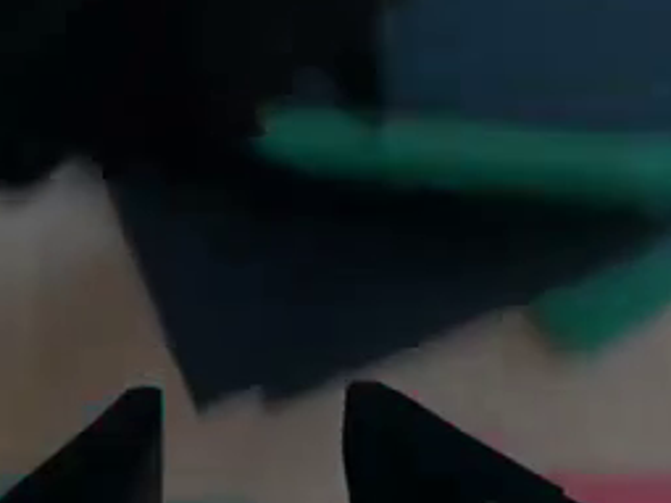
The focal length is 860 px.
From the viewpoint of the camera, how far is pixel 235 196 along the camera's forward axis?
213 millimetres

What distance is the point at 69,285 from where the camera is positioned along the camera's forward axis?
0.200 meters

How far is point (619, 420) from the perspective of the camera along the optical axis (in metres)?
0.200

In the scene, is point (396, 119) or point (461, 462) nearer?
point (461, 462)

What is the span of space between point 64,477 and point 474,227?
157 millimetres

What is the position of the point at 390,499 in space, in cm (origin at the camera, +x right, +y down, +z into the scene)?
(0.5, 2.5, 8.8)

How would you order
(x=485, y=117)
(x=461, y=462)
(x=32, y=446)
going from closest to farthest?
1. (x=461, y=462)
2. (x=32, y=446)
3. (x=485, y=117)

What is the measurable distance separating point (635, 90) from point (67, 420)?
0.540 ft

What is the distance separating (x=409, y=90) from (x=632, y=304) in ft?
0.246

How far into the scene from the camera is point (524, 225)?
8.57 inches

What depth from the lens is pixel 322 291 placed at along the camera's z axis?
0.205 metres

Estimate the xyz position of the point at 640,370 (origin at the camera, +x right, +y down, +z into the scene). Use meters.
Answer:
(0.066, 0.027, 0.206)

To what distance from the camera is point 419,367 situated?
20.0 cm

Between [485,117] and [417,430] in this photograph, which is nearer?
[417,430]

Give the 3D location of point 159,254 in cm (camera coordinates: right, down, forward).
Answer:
(-4.3, 0.1, 20.5)

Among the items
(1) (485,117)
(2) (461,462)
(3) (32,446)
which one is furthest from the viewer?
(1) (485,117)

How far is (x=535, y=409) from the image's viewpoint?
19.9 centimetres

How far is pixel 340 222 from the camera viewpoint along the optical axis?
21.3 centimetres

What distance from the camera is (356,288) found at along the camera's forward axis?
20.7cm

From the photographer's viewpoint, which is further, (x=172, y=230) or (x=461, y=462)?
(x=172, y=230)

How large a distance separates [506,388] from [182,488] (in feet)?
0.248

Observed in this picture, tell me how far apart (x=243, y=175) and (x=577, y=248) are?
0.268 ft
